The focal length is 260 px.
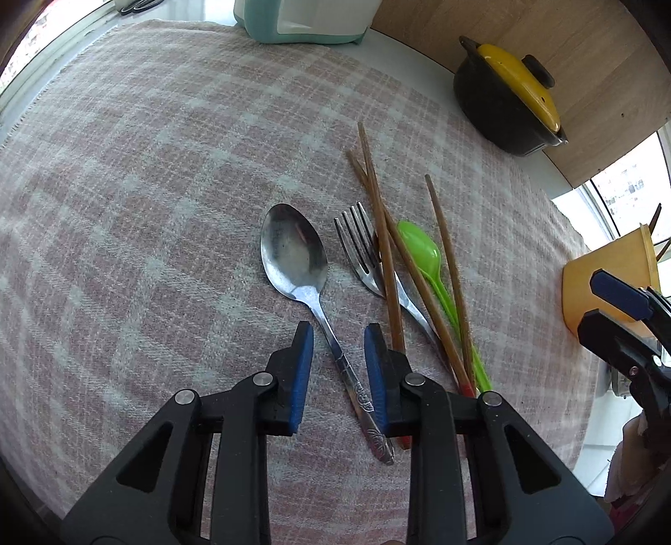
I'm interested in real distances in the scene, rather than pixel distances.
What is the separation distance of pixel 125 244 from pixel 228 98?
12.8 centimetres

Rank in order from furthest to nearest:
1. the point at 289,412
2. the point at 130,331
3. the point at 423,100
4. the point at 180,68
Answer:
the point at 423,100 > the point at 180,68 > the point at 130,331 > the point at 289,412

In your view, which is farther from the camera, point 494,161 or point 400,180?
point 494,161

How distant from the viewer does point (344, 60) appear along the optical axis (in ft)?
0.675

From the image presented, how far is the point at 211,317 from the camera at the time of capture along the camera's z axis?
0.119 meters

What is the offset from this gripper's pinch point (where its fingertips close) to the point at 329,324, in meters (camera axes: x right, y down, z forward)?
(-0.003, -0.003, 0.005)

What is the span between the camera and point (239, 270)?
0.424 ft

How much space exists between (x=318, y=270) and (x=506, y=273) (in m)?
0.169

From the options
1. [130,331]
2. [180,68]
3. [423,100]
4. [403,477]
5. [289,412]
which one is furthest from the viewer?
[423,100]

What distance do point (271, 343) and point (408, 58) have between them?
368 millimetres

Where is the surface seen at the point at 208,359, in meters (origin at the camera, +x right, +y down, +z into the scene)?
(-0.064, 0.047, 0.112)

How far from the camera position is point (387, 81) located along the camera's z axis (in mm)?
214

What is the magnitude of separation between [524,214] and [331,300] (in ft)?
0.790

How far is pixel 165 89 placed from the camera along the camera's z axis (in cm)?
13.9

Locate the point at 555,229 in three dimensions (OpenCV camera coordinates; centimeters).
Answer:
(30.0, -4.8, 25.6)

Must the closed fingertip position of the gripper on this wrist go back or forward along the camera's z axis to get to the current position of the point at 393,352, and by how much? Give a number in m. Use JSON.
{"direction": "back", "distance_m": 0.036}

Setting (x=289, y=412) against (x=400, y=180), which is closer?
(x=289, y=412)

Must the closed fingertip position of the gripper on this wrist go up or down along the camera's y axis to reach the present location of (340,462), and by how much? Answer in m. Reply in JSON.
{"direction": "down", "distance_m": 0.078}

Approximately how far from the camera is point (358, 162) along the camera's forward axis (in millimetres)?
170

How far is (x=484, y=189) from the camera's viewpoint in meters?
0.212

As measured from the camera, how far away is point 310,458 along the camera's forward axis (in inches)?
4.43

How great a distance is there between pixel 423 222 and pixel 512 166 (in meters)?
0.194

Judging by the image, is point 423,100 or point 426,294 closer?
point 426,294

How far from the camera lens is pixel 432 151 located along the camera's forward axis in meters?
0.200

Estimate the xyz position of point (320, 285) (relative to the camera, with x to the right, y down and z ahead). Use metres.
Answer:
(-0.008, 0.011, 0.137)

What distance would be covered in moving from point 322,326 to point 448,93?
1.044 feet

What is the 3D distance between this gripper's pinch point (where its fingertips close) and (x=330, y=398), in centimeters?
3.7
